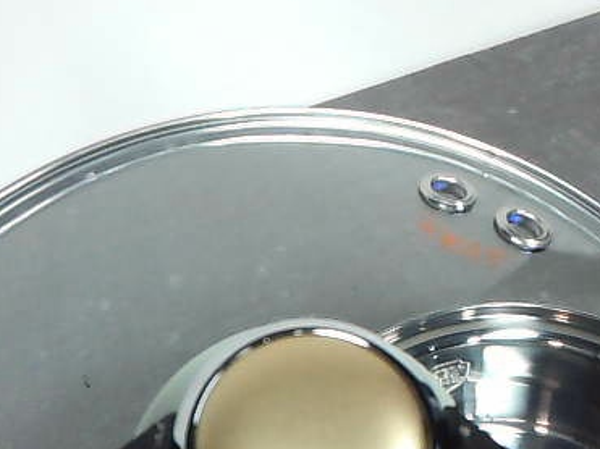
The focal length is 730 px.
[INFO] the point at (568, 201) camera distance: 19.3 centimeters
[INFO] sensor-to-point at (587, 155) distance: 72.7 centimeters
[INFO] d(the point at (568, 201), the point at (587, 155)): 57.8 centimeters
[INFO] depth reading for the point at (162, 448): 11.0 centimeters
